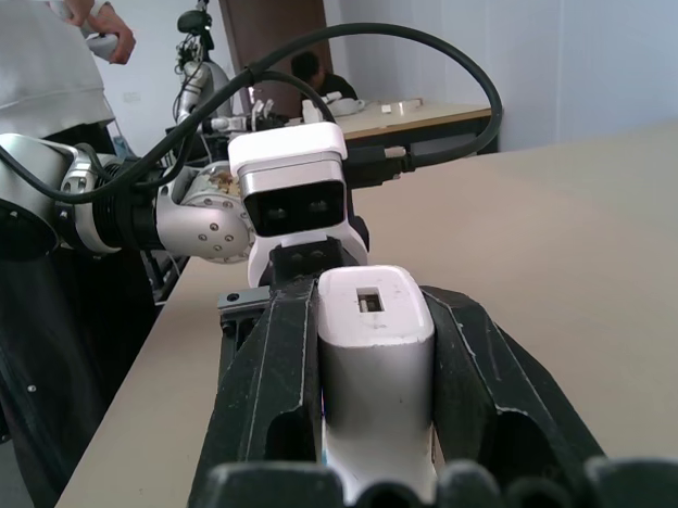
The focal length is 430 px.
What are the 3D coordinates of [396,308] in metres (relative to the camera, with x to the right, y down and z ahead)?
(0.011, 0.010, 0.082)

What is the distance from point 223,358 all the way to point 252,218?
0.199 feet

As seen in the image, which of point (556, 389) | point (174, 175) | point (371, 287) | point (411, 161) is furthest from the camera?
point (174, 175)

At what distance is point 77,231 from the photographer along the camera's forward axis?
0.877ft

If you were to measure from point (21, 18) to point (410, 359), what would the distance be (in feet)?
3.510

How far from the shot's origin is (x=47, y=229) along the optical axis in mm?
260

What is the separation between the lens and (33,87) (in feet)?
2.686

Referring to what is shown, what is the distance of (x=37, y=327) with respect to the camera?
0.768 metres

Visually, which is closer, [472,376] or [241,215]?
[472,376]

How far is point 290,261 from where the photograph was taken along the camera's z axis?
0.201m

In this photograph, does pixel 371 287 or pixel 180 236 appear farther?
pixel 180 236

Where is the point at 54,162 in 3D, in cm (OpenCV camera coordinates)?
(-18.2, -5.9, 27.0)

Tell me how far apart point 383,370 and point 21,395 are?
951 mm

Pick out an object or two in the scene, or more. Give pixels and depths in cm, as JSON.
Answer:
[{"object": "person", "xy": [58, 61], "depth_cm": 87.4}, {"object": "single white charger", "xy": [374, 364], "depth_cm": 7.5}]

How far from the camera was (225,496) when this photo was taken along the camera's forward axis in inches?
1.78

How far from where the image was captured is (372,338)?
2.95 inches

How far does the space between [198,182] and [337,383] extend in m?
0.229

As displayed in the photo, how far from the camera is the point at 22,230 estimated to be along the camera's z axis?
0.255 m
